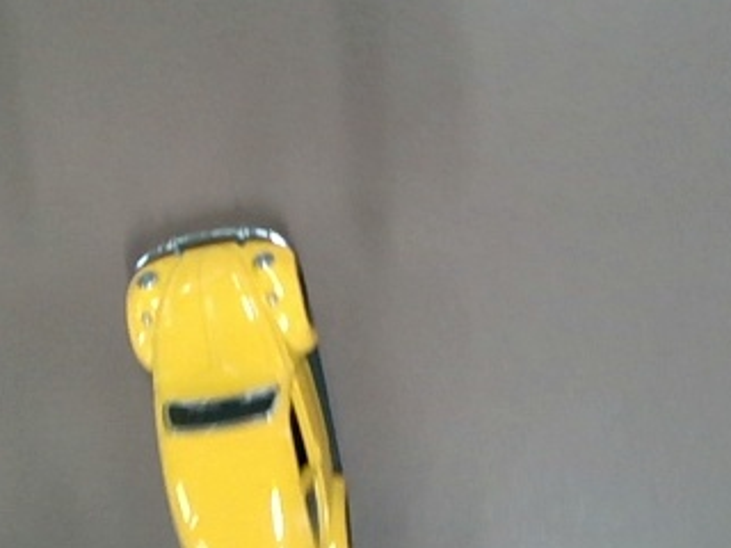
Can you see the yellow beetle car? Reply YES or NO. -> YES
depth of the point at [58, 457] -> Approx. 24.7 cm
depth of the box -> Not in this picture
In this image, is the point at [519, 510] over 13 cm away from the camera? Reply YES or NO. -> YES
